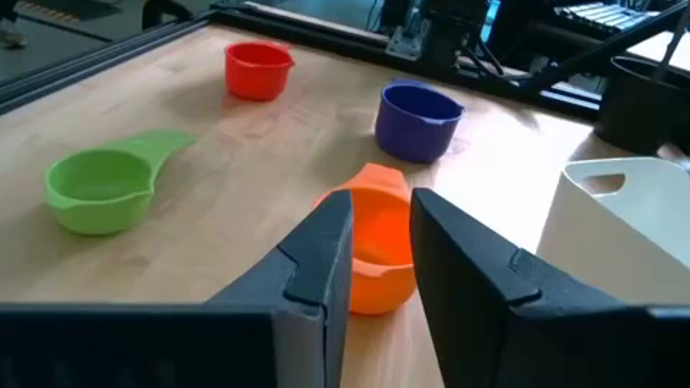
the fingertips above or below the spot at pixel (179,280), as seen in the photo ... above
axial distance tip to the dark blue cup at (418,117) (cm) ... 32.2
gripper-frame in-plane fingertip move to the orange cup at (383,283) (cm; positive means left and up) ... -1.5, -11.0
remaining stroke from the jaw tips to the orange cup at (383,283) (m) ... 0.119
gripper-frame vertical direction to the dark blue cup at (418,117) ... down
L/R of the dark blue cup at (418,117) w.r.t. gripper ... right
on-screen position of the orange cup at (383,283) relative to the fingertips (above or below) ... below
